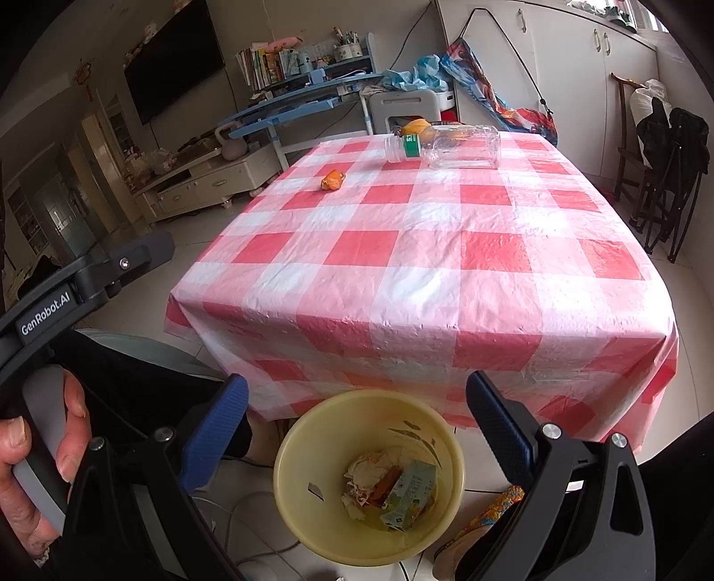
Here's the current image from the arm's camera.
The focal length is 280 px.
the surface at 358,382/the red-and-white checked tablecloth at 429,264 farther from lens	The surface at 358,382.
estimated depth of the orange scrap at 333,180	33.4 cm.
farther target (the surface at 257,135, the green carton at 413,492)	The surface at 257,135.
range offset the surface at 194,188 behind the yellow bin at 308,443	127.4 cm.
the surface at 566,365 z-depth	15.1 cm.
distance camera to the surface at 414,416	31.7 cm.
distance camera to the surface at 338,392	34.2 cm.
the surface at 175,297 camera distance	25.7 cm.
